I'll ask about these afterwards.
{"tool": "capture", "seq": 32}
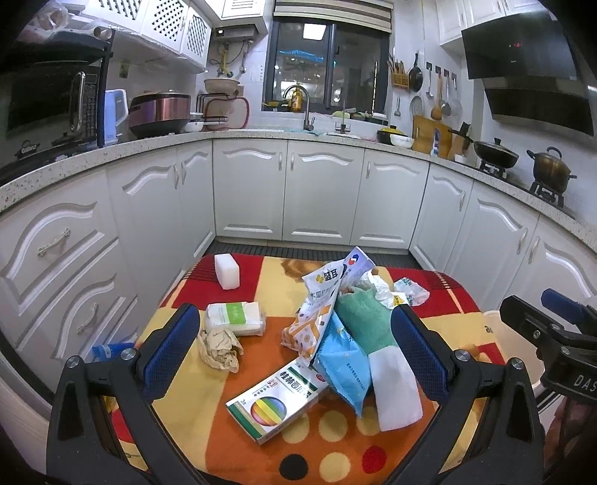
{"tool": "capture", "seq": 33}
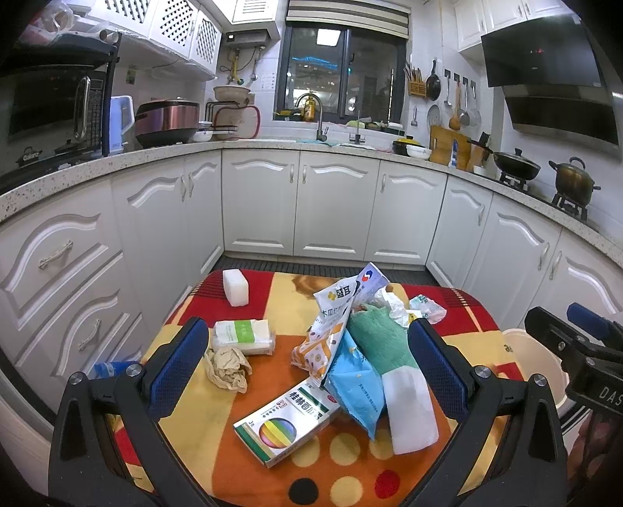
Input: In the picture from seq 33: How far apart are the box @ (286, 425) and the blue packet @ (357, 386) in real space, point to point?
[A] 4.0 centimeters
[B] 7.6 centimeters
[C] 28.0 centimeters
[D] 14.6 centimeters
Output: B
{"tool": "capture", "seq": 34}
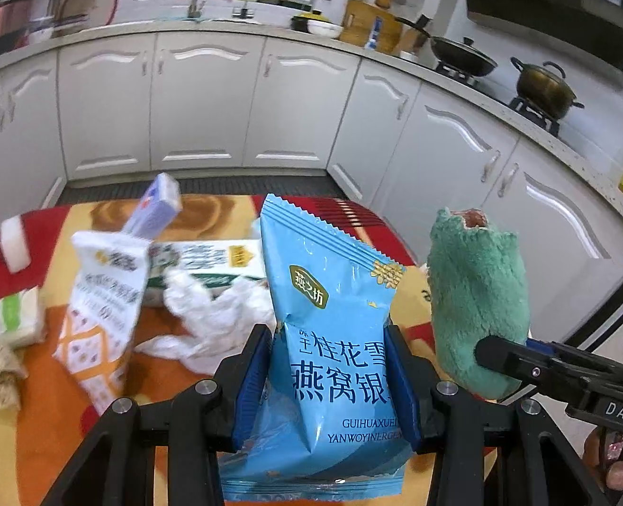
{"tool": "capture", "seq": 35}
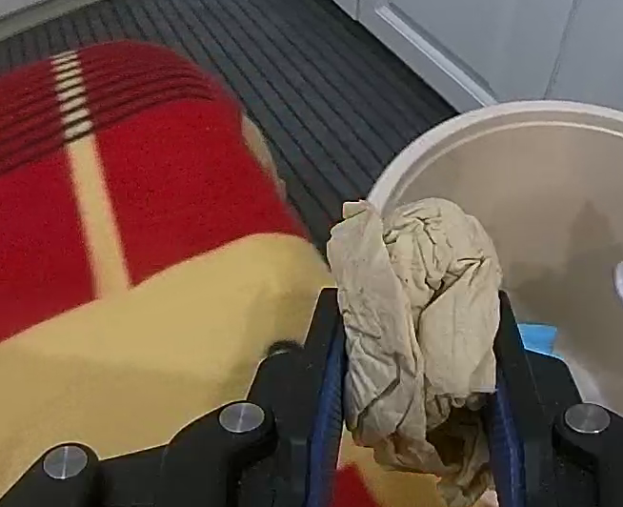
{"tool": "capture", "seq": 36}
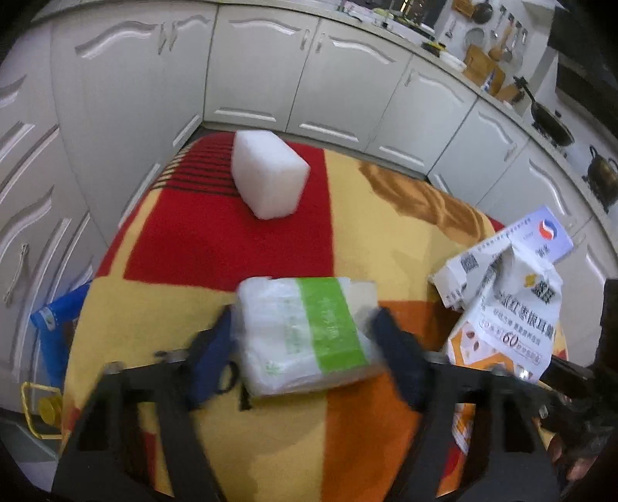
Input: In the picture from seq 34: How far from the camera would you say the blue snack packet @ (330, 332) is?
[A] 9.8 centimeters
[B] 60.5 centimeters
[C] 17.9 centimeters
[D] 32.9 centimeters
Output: A
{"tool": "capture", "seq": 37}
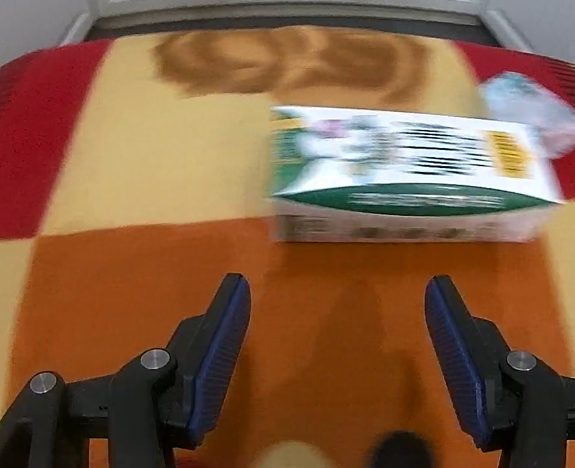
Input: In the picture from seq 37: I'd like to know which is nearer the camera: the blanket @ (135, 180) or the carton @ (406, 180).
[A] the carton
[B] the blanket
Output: A
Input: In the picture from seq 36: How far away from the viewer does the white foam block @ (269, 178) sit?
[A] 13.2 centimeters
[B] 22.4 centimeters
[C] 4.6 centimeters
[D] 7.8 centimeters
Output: A
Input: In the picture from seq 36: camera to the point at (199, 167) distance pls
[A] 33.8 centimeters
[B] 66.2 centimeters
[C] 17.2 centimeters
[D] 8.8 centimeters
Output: C
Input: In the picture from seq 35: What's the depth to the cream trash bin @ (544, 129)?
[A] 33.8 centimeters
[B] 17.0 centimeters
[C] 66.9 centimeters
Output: A
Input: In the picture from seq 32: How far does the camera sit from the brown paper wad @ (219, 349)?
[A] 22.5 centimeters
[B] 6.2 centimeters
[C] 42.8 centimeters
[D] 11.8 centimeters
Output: A
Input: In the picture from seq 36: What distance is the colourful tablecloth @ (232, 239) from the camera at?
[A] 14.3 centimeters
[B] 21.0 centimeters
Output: A
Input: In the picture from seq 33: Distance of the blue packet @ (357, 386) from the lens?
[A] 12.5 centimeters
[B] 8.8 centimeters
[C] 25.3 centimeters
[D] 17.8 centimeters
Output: D
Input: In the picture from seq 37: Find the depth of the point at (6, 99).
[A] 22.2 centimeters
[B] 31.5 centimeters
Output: A
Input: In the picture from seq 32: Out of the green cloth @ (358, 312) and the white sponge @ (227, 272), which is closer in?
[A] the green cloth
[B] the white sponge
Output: A
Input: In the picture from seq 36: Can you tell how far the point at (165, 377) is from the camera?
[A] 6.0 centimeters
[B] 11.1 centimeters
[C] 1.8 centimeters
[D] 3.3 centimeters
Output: A
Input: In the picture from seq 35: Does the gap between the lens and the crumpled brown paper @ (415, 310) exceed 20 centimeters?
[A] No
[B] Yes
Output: A
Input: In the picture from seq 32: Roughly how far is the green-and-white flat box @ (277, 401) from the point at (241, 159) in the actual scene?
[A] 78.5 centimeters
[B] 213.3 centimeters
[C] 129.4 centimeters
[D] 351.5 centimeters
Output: C
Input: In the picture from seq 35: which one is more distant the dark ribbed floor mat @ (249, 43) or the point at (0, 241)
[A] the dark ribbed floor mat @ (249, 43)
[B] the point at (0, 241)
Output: A
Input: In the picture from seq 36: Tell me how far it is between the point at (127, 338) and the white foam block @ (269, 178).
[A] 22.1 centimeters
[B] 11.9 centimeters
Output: B
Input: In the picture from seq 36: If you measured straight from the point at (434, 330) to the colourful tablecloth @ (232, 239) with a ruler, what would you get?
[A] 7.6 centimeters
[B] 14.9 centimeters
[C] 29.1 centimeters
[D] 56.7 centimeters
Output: B
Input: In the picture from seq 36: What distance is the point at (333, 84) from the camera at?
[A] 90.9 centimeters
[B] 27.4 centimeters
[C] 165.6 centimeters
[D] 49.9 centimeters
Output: A
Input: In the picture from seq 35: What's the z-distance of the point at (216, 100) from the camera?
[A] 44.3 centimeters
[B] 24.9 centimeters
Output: B
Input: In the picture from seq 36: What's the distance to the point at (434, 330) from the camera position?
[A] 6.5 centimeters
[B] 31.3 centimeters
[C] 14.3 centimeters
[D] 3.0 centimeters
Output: C
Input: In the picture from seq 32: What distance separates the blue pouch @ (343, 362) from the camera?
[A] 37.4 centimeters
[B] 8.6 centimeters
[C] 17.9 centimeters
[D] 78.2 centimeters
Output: C
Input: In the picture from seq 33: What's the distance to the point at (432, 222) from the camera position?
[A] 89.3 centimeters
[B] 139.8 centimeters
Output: B
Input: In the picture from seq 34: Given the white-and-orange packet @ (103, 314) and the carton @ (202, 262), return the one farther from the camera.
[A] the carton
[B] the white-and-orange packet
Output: A
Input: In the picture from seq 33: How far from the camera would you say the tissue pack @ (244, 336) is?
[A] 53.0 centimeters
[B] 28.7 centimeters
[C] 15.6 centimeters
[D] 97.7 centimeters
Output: B
